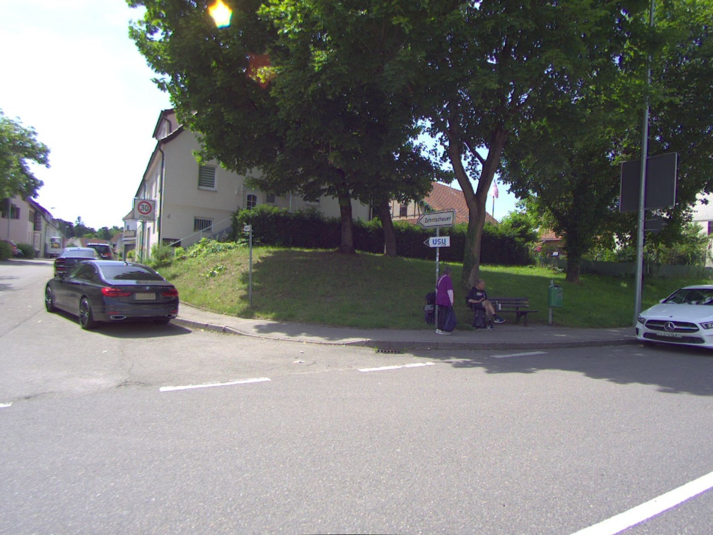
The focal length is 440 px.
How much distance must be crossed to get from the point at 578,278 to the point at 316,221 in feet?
41.4

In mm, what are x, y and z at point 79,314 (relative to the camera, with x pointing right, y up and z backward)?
(-6131, -1007, -9682)

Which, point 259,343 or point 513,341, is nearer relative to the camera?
point 259,343

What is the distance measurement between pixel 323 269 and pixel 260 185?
5877 mm

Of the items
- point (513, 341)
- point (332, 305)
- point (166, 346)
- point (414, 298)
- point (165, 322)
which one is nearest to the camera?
point (166, 346)

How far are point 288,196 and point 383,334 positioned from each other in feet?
52.3

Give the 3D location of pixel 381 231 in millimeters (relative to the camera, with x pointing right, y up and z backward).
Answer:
(1179, 1634, -20590)

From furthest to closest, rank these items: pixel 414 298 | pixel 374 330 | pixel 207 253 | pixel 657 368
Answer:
pixel 207 253
pixel 414 298
pixel 374 330
pixel 657 368

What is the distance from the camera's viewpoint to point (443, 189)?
56749 mm

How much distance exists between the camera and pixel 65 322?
10.0 m

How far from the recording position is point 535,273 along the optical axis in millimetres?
20877

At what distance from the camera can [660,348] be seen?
30.6ft

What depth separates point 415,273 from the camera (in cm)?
1648

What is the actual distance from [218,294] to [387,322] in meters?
5.88

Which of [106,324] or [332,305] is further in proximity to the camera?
[332,305]

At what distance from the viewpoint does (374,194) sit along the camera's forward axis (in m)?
18.5

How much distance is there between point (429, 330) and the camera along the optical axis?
10390 millimetres

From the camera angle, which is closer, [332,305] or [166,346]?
[166,346]

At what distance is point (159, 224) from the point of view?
21481 mm

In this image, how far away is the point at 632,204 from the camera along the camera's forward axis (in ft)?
43.7

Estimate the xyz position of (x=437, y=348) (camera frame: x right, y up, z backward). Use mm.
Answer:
(1672, -1606, -9090)

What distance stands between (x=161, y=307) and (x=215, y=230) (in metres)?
13.1

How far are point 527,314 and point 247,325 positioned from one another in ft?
26.8
